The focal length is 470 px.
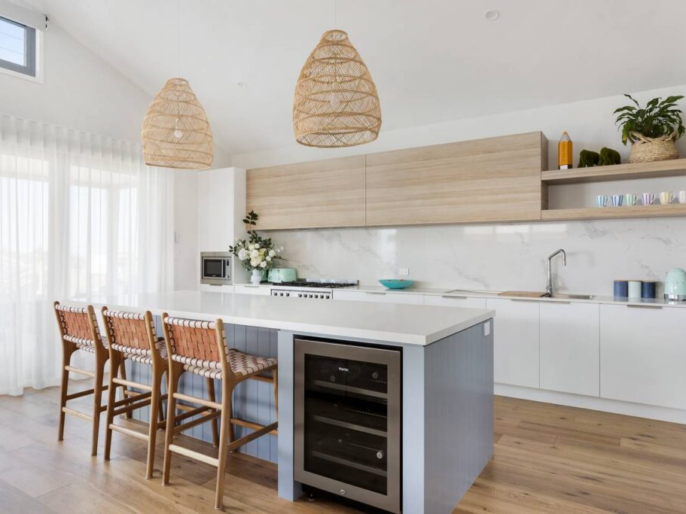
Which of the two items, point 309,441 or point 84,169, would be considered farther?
point 84,169

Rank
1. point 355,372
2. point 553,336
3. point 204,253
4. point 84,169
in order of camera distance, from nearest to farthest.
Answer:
point 355,372 → point 553,336 → point 84,169 → point 204,253

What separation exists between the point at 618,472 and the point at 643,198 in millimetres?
2031

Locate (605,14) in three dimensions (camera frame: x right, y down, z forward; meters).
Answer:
(1.69, -1.56, 3.11)

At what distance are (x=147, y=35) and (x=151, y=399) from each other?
337 centimetres

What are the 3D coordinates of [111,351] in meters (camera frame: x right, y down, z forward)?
(-1.35, 0.55, 2.71)

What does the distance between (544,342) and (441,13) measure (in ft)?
8.35

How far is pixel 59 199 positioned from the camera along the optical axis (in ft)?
13.9

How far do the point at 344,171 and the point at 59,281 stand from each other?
114 inches

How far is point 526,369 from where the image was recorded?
3.79 m

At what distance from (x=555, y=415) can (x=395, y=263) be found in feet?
6.70

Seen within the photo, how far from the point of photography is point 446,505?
209 cm

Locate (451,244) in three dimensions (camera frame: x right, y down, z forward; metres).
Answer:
(1.04, -0.12, 4.60)

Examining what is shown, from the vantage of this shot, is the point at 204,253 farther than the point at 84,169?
Yes

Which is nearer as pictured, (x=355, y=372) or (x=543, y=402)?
(x=355, y=372)

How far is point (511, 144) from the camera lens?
3.94 meters

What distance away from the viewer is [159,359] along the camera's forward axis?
248cm

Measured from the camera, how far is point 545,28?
3288 mm

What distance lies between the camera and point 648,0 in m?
2.97

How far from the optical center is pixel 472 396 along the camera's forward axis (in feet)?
7.89

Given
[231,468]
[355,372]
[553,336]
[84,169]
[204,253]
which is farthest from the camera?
[204,253]

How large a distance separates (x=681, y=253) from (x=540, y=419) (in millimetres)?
1689

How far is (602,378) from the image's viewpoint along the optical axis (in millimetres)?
3525
